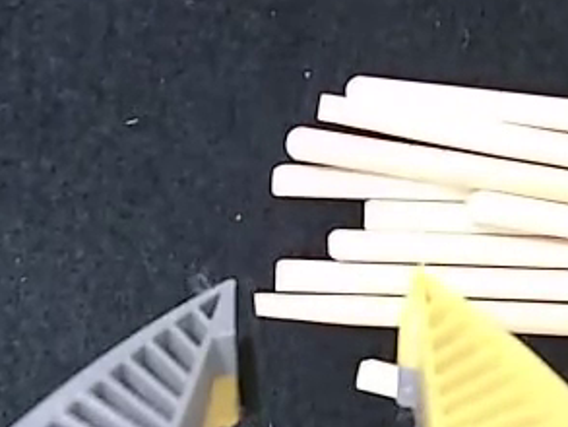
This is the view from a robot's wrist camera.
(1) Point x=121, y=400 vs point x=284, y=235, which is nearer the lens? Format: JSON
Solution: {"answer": "point x=121, y=400"}
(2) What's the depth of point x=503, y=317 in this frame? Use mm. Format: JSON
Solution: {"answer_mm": 156}
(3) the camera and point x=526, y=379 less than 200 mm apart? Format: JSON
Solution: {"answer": true}
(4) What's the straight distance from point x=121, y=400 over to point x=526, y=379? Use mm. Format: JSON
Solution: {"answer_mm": 49}
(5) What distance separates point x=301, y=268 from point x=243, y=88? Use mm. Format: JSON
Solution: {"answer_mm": 34}
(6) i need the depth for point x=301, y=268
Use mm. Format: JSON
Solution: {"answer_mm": 157}
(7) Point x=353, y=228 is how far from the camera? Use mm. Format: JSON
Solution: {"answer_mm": 158}
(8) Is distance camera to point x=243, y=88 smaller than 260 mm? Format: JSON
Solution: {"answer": true}
